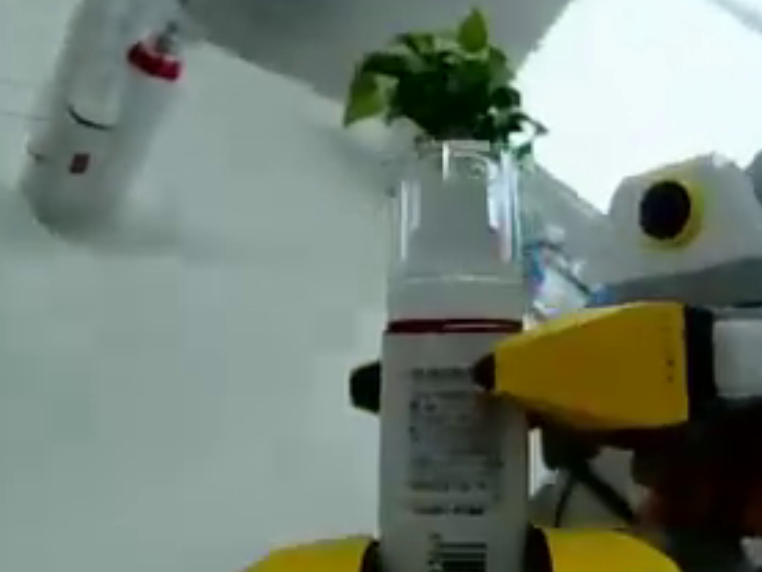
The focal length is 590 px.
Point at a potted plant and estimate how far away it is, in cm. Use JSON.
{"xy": [441, 92], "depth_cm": 106.6}
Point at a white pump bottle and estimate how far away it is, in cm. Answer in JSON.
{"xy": [452, 430], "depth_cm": 10.0}
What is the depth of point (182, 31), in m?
0.358
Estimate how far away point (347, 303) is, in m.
0.555
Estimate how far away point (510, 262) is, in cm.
10.5
